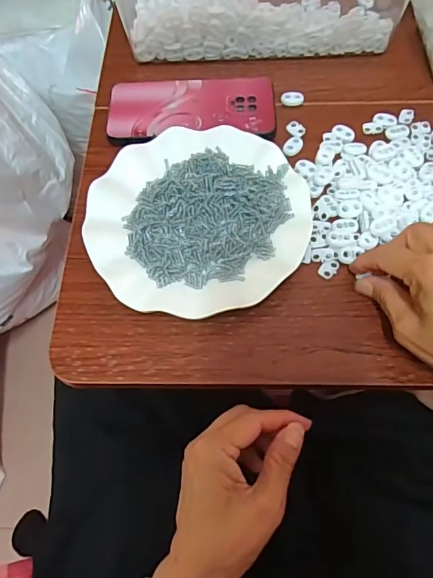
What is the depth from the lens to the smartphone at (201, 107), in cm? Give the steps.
Edges: (108, 113), (274, 107)
Real span across the line of sight ≈ 16.5 cm
Apparent span = √((274 − 108)² + (113 − 107)²) = 166 px
Focal length ≈ 460 px
Depth = focal length × real span / apparent span = 460 × 16.5 / 166 = 45.7 cm
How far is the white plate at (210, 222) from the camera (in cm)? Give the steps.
Edges: (82, 225), (312, 225)
Real span across the line of sight ≈ 19.7 cm
Apparent span = 312 − 82 = 230 px
Depth = focal length × real span / apparent span = 460 × 19.7 / 230 = 39.4 cm
